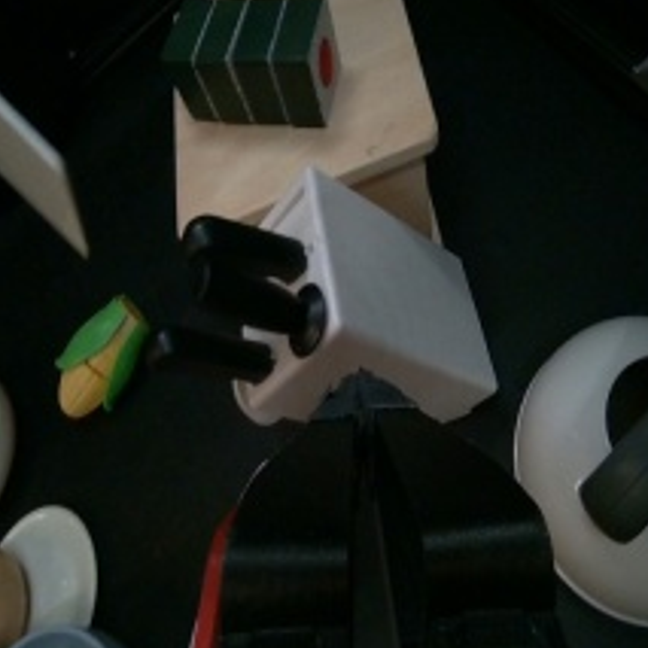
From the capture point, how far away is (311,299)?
0.201 meters

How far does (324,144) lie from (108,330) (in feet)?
0.653

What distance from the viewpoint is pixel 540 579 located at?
0.229 feet

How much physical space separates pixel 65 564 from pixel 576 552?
33.1cm

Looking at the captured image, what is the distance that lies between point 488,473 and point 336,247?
0.453 ft

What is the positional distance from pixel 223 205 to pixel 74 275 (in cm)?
24.2

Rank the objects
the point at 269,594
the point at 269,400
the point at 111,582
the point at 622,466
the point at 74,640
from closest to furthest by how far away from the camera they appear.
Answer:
the point at 269,594
the point at 622,466
the point at 269,400
the point at 74,640
the point at 111,582

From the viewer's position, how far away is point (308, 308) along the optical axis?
20.1 centimetres

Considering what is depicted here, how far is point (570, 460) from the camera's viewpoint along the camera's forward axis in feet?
0.747

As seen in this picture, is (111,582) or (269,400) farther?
(111,582)

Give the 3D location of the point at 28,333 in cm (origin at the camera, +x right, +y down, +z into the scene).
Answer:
(-26.2, 0.6, 42.9)

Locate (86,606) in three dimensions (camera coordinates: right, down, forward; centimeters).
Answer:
(-16.1, 14.4, 32.3)

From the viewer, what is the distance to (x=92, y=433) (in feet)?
1.222

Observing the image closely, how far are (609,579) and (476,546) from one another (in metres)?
0.205

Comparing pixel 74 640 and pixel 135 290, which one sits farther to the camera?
pixel 135 290

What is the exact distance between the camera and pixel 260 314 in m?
0.185

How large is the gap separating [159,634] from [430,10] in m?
0.430

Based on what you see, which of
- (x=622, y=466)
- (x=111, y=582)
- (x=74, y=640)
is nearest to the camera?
(x=622, y=466)

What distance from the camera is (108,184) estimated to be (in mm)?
463

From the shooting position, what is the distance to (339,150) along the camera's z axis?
254 mm

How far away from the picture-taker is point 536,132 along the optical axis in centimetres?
35.3

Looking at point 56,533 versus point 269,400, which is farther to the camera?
point 56,533

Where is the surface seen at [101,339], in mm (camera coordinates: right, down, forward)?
(-161, 8, 351)
